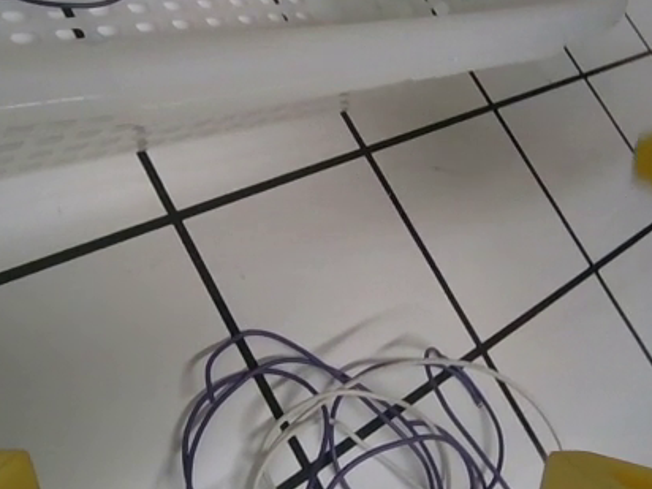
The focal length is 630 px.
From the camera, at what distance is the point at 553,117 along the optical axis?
37.0cm

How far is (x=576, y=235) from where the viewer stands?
33.7 cm

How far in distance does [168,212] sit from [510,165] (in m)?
0.190

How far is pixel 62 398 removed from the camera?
7.10 inches

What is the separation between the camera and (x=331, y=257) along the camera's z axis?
0.822ft

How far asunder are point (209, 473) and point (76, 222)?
0.304 feet

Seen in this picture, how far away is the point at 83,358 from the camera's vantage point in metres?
0.188

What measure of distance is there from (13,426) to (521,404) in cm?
19.9

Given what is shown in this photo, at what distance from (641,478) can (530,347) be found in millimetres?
211

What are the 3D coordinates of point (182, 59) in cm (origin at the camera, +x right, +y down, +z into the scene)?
(-2.8, -3.6, 12.0)

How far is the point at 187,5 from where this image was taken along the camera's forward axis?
259 mm

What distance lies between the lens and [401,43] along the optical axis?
15.6 centimetres

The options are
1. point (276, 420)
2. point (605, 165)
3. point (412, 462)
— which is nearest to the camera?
point (276, 420)

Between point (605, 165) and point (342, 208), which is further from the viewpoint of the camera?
point (605, 165)

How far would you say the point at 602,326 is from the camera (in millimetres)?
318

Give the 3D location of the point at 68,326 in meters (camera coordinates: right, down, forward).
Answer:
(-0.080, 0.026, 0.189)

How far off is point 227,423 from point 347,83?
0.386 ft

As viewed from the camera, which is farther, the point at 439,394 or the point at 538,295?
the point at 538,295

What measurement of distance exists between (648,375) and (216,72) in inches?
11.26

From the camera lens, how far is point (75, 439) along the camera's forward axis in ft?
0.583

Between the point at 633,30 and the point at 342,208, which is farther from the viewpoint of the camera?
the point at 633,30

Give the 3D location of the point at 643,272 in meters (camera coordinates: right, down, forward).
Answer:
(0.173, 0.016, 0.354)

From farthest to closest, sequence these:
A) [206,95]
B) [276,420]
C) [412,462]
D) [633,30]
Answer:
[633,30]
[412,462]
[276,420]
[206,95]
